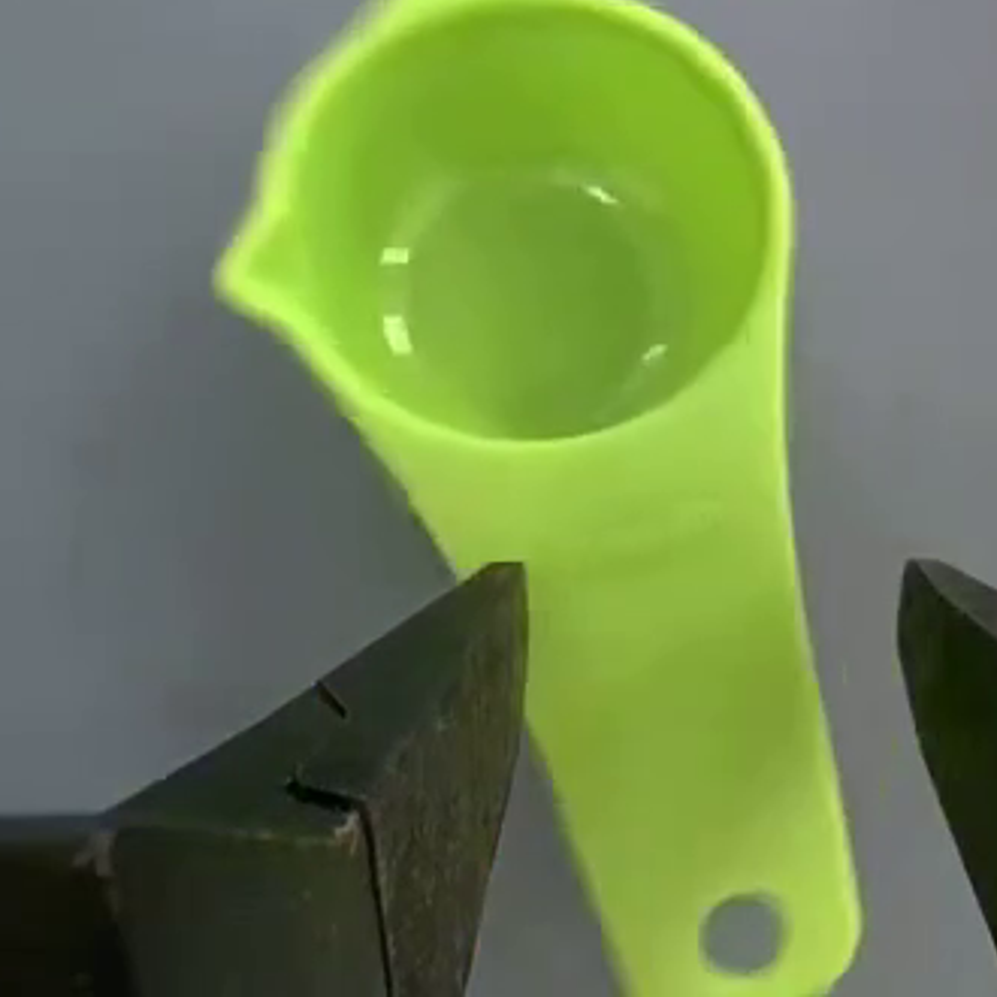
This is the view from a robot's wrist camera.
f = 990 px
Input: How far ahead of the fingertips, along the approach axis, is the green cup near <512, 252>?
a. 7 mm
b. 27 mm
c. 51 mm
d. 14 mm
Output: c.
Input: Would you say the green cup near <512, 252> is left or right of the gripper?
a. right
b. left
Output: b.
